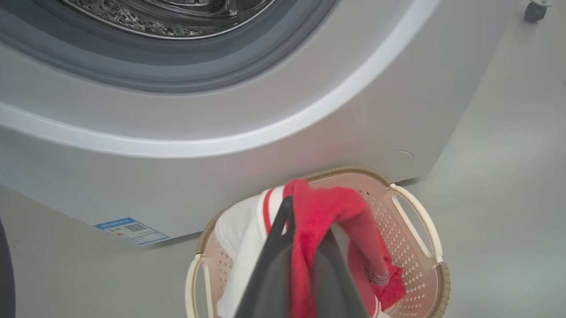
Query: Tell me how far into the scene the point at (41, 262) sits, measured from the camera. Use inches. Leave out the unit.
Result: 15.8
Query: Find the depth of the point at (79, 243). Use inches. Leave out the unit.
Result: 16.7
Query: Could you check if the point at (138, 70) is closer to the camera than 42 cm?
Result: yep
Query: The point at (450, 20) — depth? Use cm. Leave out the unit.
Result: 20.6
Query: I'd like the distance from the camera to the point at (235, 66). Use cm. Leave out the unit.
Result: 25.1
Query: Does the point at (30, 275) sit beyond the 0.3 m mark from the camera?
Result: yep
